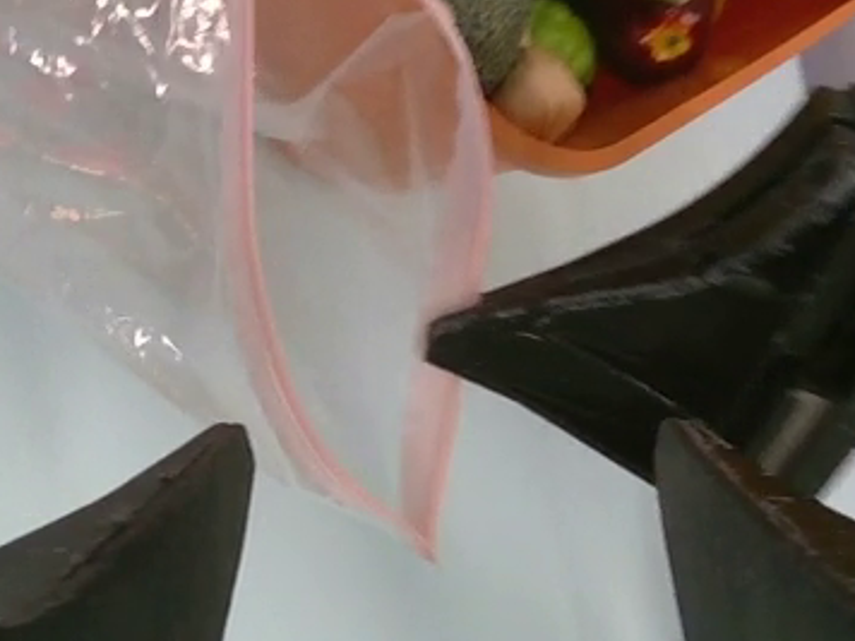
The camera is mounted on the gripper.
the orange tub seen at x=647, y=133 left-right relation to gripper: Right.
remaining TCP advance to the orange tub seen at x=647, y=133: 22 centimeters.
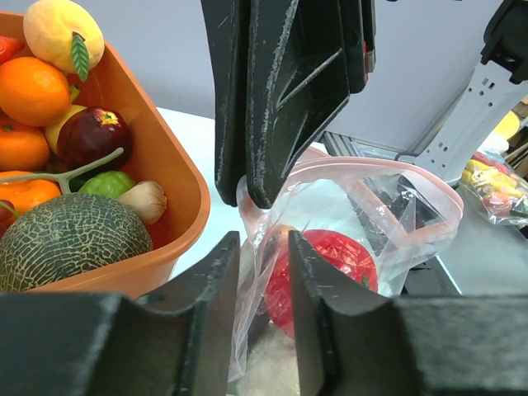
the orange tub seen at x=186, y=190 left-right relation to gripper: Left.
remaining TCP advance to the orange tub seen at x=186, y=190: 12 centimeters.
